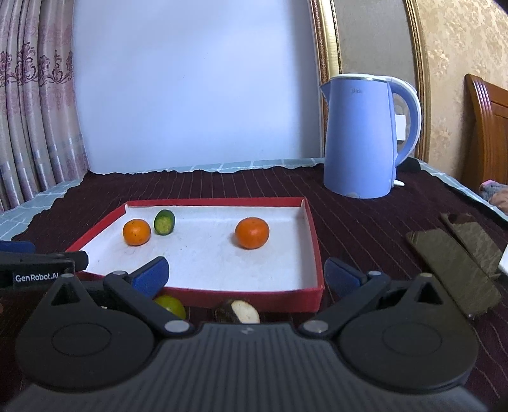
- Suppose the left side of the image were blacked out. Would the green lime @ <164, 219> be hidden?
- Yes.
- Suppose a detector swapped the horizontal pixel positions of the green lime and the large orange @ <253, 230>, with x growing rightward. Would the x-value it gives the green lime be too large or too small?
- Too large.
